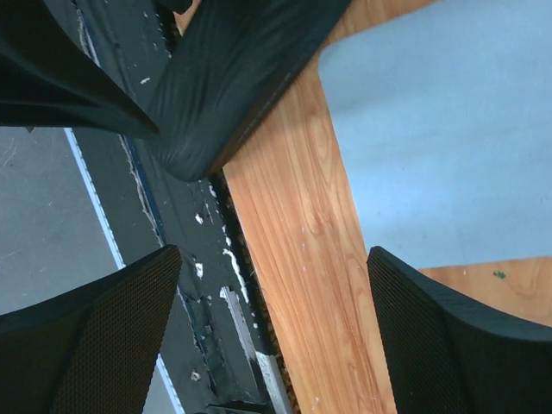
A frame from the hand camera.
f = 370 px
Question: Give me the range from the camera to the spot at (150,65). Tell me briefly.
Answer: About 25.5 cm.

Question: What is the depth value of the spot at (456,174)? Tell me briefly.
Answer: I'd say 19.0 cm.

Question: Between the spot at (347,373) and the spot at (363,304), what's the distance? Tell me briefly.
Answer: Around 5.9 cm.

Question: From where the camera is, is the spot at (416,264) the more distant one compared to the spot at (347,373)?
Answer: No

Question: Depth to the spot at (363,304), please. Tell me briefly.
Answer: Roughly 23.9 cm from the viewpoint.

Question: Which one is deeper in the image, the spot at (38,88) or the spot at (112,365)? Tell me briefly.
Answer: It would be the spot at (38,88).

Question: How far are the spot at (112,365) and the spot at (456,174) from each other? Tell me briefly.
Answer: Roughly 17.5 cm in a straight line.

